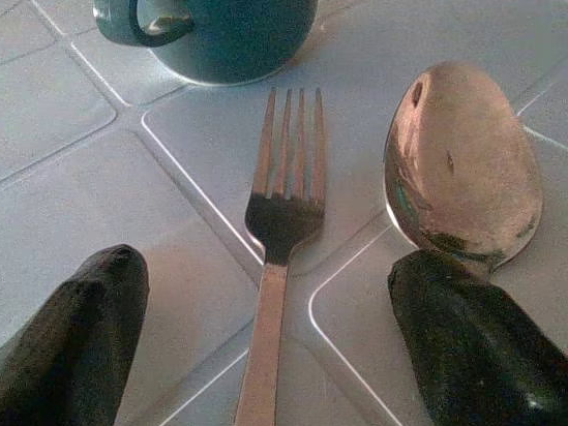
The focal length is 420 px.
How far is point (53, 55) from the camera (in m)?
0.21
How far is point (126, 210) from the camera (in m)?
0.13
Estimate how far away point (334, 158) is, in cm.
13.6
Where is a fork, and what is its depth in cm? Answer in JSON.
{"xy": [276, 259], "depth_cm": 11.4}
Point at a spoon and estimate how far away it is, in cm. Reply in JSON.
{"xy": [462, 172], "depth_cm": 11.1}
